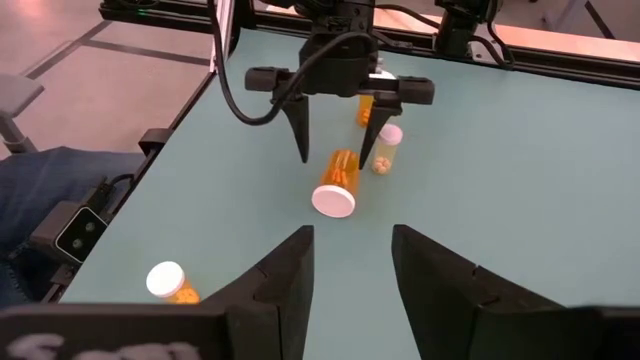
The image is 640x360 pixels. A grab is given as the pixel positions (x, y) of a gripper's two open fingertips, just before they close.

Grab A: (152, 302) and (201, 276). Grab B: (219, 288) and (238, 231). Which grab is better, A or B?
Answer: A

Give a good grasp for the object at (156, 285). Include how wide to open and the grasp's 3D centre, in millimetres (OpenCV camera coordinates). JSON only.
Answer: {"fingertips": [[153, 314], [200, 269]], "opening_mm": 48, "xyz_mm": [-121, 92, 270]}

